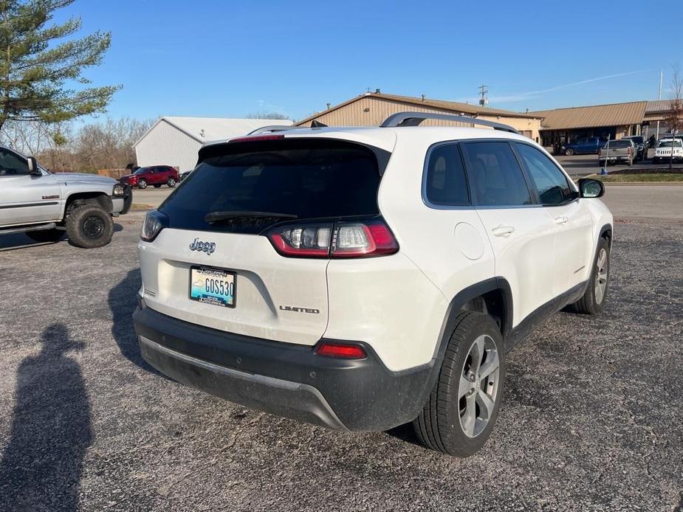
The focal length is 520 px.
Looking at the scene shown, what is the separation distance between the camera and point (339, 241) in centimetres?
222

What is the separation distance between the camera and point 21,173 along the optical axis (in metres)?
8.53

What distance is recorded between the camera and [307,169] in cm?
254

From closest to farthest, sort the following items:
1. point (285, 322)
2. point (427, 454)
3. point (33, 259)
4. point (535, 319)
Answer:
1. point (285, 322)
2. point (427, 454)
3. point (535, 319)
4. point (33, 259)

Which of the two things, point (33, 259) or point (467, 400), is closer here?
point (467, 400)

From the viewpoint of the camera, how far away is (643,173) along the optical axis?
24.5 m

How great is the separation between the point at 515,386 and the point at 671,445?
965mm

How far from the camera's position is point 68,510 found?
2.43 m

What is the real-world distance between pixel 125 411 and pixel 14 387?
3.49 feet

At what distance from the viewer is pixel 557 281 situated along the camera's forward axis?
152 inches

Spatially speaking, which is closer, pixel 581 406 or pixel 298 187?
pixel 298 187

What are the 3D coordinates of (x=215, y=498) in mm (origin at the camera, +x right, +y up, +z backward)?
(-604, -1160, -2488)

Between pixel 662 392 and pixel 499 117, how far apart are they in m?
41.2

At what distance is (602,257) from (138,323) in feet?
13.8

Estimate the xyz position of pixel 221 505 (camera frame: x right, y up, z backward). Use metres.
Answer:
(-0.56, -1.17, -2.43)

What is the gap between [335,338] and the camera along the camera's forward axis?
2229 millimetres

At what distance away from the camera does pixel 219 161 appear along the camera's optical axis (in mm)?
2990

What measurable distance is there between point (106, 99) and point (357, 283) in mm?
17851

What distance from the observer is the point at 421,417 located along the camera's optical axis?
8.45 feet

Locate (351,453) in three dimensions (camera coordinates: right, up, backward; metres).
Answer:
(0.05, -1.07, -2.82)

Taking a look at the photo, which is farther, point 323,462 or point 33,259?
point 33,259

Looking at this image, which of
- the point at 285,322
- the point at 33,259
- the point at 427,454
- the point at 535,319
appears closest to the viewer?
the point at 285,322

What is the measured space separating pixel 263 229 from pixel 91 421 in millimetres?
1867
